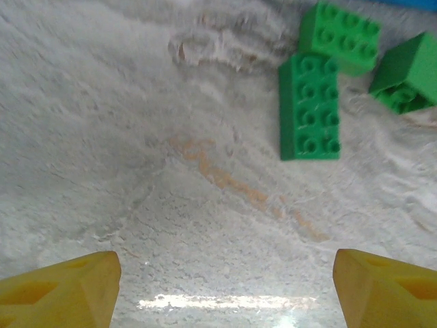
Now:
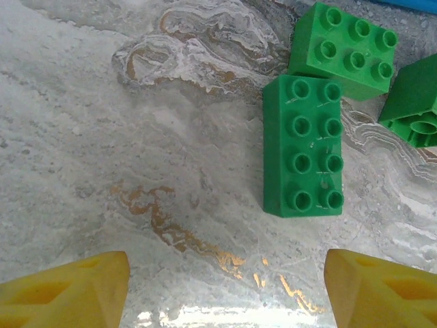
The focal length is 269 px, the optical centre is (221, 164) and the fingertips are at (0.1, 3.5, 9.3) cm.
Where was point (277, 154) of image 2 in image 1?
[291, 114]
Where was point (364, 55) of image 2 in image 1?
[355, 40]
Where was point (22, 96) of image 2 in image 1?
[107, 72]
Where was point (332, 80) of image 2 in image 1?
[331, 59]
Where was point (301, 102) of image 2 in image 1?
[308, 75]
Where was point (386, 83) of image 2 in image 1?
[372, 61]
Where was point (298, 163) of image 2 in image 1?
[307, 119]
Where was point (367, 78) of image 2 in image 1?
[358, 57]
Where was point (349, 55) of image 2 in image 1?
[343, 40]
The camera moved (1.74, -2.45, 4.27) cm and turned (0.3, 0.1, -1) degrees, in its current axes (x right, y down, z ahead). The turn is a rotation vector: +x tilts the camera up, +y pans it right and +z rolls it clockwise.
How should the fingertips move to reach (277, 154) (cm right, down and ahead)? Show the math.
Match in image 1: (291, 114)
Lens distortion: small
Without the rotation = (291, 114) rotated by (-0.3, -0.1, 1) degrees = (291, 117)
Parallax in y = 117 - 154 = -37 px
Pixels from centre = 117 - 164 = -47 px
Depth = (focal length × move down - pixels from centre × move ahead) / parallax = (269 × (-2.45) - (-47) × 4.27) / (-37) = (-659.05 - (-200.69)) / (-37) = -458.36 / (-37) = 12.4 cm
Right of the camera = (x - centre x) × depth / focal length = (277 - 221) × 12.4 / 269 = 2.6 cm
Down from the camera = (y - centre y) × depth / focal length = (154 - 164) × 12.4 / 269 = -0.5 cm
From the fingertips = (right, down, depth) - fingertips = (2.6, -0.5, 12.4) - (0.1, 3.5, 9.3) = (2.5, -4.0, 3.1) cm
Would the fingertips close on that exact spot? no
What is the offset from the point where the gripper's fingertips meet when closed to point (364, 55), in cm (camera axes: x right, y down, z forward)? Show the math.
Match in image 1: (355, 40)
Lens distortion: small
Without the rotation = (355, 40) rotated by (-0.3, -0.1, 1) degrees = (356, 44)
Parallax in y = 44 - 55 = -11 px
Pixels from centre = 44 - 164 = -120 px
Depth = (focal length × move down - pixels from centre × move ahead) / parallax = (269 × (-2.45) - (-120) × 4.27) / (-11) = (-659.05 - (-512.4)) / (-11) = -146.65 / (-11) = 13.3 cm
Right of the camera = (x - centre x) × depth / focal length = (364 - 221) × 13.3 / 269 = 7.1 cm
Down from the camera = (y - centre y) × depth / focal length = (55 - 164) × 13.3 / 269 = -5.4 cm
From the fingertips = (right, down, depth) - fingertips = (7.1, -5.4, 13.3) - (0.1, 3.5, 9.3) = (7.0, -8.9, 4.0) cm
Would the fingertips close on that exact spot? no
